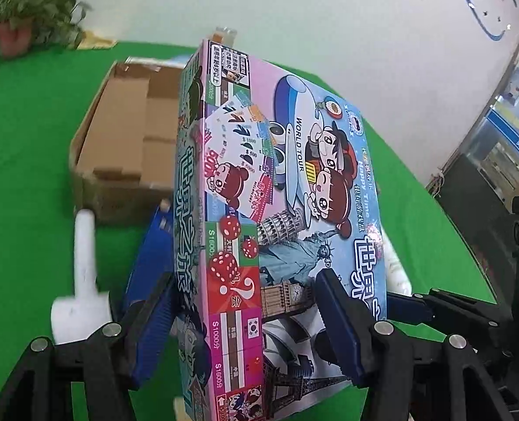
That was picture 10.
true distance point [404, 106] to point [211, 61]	1.84 m
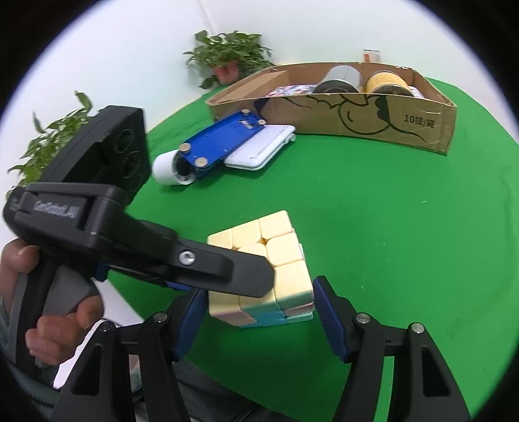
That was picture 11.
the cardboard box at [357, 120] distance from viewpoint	0.22 m
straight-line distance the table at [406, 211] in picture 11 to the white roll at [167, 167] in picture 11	0.31 m
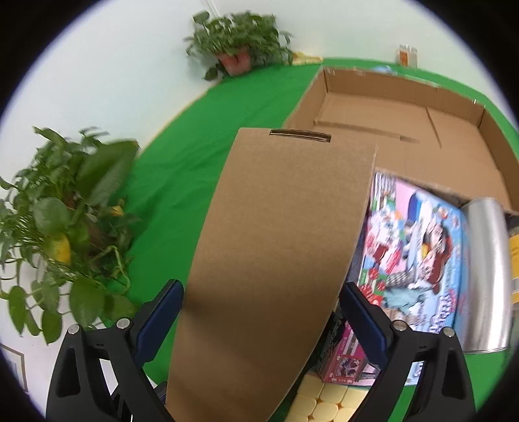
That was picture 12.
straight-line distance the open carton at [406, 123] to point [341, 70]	0.18 m
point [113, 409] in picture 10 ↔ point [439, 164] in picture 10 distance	2.89 m
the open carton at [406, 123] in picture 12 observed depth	0.28 m
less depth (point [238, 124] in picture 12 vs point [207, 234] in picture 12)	Point [207, 234] in picture 12
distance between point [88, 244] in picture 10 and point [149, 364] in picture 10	0.22 m
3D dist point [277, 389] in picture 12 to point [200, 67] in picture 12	1.06 m
